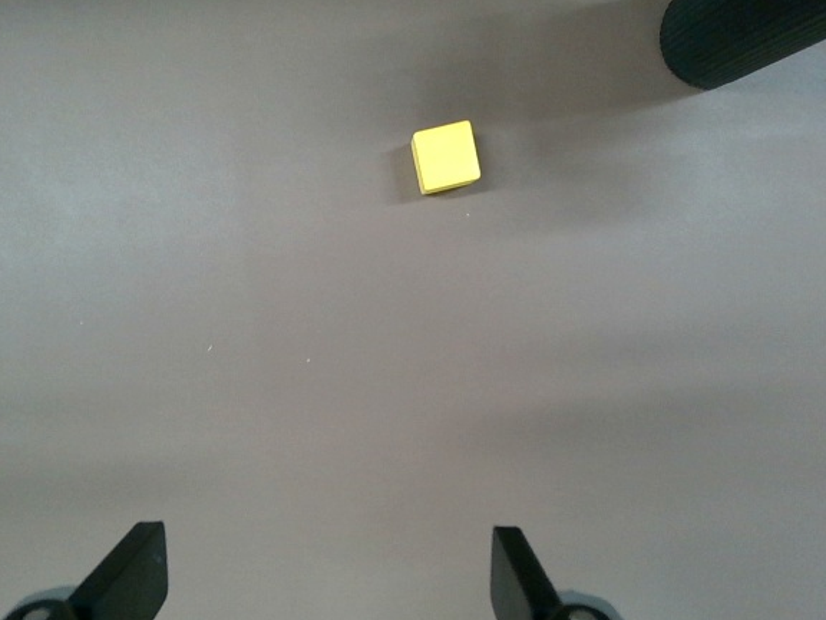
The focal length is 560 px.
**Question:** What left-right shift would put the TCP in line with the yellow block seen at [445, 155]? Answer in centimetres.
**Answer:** right by 7.7 cm

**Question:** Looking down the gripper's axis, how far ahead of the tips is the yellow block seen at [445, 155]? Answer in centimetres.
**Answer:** 32.7 cm

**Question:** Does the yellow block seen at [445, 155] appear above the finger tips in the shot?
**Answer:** yes

